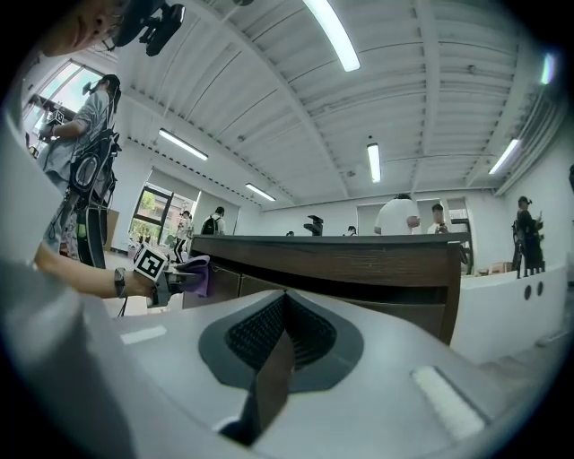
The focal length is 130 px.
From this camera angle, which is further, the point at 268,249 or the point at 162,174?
the point at 162,174

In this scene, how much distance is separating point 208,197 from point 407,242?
5.305 m

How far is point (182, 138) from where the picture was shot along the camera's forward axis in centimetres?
238.6

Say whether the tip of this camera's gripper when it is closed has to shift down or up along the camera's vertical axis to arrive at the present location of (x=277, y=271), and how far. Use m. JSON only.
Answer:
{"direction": "down", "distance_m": 0.039}

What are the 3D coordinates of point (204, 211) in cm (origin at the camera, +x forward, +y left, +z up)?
(437.8, 286.5, 42.4)

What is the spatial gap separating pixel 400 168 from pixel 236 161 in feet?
13.089

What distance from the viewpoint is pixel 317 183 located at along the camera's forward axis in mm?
3865

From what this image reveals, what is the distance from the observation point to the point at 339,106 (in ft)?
5.334

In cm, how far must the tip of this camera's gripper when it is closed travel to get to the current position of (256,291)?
19.2

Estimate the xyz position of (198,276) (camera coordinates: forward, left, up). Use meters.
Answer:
(0.330, 0.246, -0.151)

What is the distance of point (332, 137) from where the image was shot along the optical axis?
2.254m

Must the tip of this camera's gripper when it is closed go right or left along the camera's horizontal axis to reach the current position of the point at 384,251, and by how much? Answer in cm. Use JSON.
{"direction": "right", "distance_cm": 13.9}

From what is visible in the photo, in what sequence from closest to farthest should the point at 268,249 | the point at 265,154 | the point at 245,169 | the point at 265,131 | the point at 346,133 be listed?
the point at 268,249
the point at 346,133
the point at 265,131
the point at 265,154
the point at 245,169

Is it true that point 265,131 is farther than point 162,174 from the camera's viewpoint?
No

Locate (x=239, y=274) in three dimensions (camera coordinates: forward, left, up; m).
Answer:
(0.310, 0.112, -0.126)

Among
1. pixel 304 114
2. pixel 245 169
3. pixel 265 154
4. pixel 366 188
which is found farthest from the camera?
pixel 366 188

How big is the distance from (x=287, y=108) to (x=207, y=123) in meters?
1.604

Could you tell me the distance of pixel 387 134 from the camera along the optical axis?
72.67 inches

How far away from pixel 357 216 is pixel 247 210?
421.9 cm

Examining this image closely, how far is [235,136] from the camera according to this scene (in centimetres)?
246.3

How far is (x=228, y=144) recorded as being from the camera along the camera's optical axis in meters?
2.699

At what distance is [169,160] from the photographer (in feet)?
10.411

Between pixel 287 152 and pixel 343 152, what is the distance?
1210 mm

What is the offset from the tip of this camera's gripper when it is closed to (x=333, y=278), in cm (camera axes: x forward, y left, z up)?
(8.0, -7.6, -2.9)

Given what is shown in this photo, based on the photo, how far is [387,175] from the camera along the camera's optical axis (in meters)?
2.898

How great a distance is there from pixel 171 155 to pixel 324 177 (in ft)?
14.649
